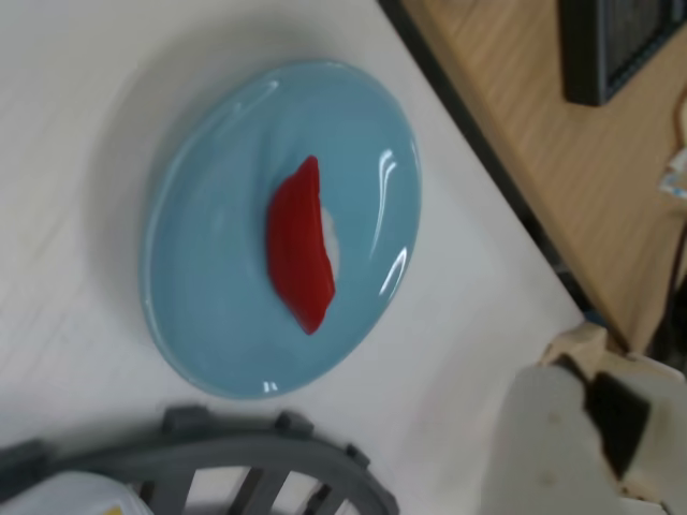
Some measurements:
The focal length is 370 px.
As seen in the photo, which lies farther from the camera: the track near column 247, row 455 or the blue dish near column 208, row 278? The track is more distant.
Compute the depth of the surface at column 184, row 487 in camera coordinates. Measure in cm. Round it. It's roughly 12 cm from the lens.
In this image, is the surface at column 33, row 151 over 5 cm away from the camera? yes
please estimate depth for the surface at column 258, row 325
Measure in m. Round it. Roughly 0.11 m.
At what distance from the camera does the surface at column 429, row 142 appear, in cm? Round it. Roughly 14 cm.
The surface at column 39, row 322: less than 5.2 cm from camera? no
